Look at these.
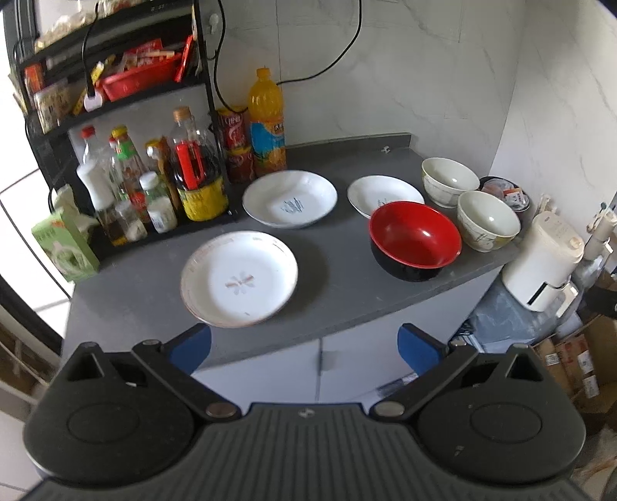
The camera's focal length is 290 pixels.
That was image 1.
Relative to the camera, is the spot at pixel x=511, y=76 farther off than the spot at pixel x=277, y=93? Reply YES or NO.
YES
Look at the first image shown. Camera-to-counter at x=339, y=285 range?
roughly 47.8 centimetres
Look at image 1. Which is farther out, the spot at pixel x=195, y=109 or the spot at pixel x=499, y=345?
the spot at pixel x=499, y=345
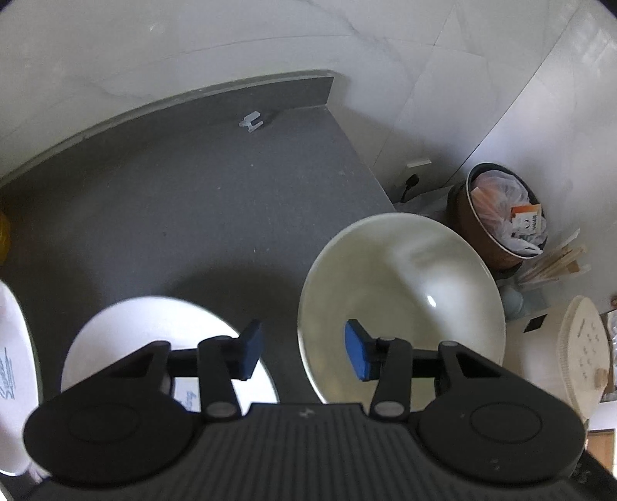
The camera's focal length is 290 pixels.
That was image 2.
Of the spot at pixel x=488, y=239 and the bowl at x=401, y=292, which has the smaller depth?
the bowl at x=401, y=292
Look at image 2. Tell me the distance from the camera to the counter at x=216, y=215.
roughly 24.6 centimetres
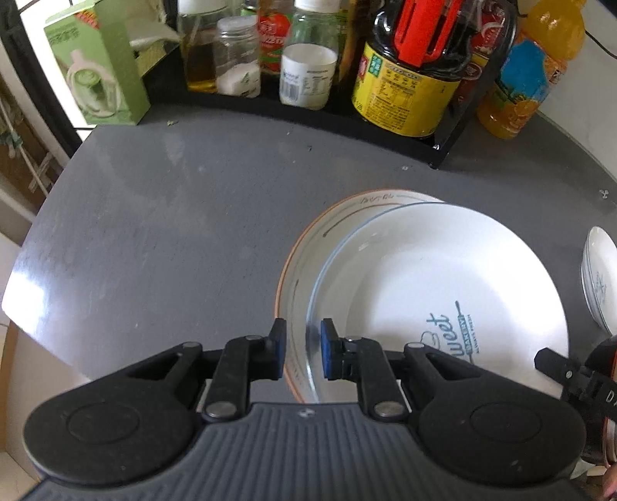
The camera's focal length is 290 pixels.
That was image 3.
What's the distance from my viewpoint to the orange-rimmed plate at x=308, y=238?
roughly 18.4 centimetres
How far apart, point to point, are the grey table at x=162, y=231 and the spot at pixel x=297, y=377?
roughly 16.0 centimetres
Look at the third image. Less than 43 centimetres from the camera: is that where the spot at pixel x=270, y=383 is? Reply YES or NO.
YES
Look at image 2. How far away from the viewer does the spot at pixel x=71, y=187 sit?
roughly 23.2 centimetres
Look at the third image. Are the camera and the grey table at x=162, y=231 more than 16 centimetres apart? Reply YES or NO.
YES
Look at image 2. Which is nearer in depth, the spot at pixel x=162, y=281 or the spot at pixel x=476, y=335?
the spot at pixel x=476, y=335
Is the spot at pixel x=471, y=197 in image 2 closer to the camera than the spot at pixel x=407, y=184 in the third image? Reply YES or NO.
NO
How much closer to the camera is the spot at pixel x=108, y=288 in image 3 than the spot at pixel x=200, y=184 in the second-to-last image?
6.0 centimetres
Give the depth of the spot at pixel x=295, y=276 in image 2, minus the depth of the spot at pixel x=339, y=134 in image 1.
-51.4 centimetres
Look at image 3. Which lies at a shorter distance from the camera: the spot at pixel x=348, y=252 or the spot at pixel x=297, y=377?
the spot at pixel x=297, y=377
